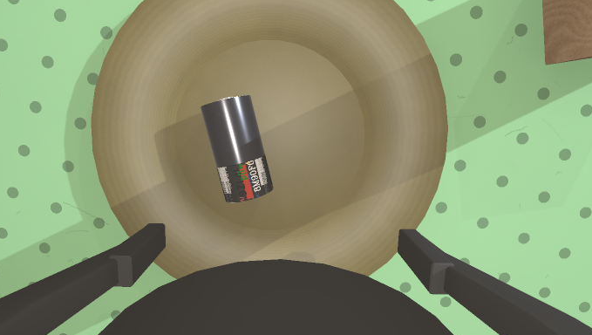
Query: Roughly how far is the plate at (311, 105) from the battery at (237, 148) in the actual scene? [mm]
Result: ~50 millimetres
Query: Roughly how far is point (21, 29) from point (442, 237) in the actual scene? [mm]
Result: ~267 millimetres
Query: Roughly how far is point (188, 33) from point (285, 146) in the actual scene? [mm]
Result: ~78 millimetres
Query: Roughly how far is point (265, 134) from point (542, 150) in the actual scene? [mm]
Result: ~158 millimetres
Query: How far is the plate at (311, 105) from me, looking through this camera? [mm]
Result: ~167 millimetres
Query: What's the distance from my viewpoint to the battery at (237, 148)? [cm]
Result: ~14.4 centimetres
